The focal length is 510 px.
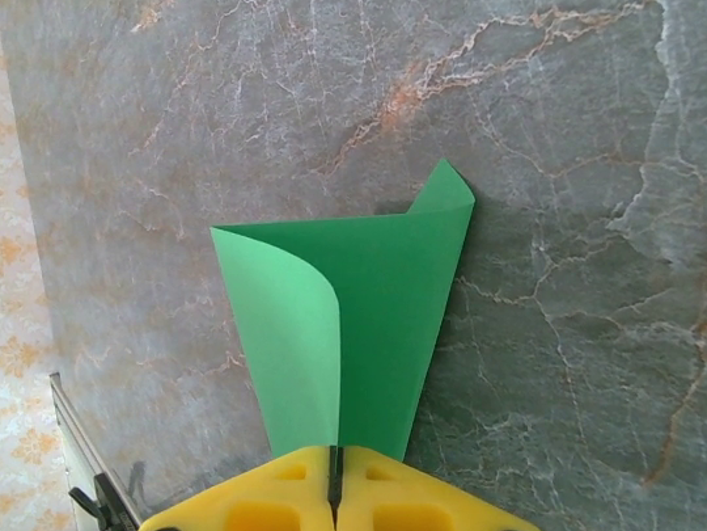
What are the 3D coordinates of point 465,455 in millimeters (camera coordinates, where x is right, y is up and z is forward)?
(31, -52, 139)

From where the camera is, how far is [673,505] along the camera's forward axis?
100 mm

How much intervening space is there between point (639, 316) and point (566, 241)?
2.0 centimetres

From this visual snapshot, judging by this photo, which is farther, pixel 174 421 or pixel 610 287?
pixel 174 421

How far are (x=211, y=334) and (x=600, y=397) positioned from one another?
0.188 metres

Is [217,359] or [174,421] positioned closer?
[217,359]

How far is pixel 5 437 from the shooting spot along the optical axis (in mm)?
649

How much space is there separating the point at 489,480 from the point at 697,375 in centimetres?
6.1

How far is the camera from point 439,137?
0.415ft

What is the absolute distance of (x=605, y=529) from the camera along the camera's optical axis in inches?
4.40

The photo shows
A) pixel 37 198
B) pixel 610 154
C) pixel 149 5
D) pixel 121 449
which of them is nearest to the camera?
pixel 610 154

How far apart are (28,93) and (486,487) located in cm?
50.3

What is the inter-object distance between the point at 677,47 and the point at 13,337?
28.74 inches

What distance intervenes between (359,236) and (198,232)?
14.8 cm

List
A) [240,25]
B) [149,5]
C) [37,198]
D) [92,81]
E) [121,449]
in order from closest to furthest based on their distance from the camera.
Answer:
1. [240,25]
2. [149,5]
3. [92,81]
4. [121,449]
5. [37,198]

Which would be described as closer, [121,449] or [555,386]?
[555,386]

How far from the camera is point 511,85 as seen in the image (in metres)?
0.110

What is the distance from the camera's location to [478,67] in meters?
0.115

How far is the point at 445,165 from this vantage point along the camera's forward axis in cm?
12.5

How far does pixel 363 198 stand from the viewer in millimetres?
151

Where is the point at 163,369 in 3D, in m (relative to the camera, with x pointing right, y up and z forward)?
(-0.120, -0.065, 0.316)

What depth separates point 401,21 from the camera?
0.129 meters

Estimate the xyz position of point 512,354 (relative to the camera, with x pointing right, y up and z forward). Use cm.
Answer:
(3.8, -2.1, 12.2)
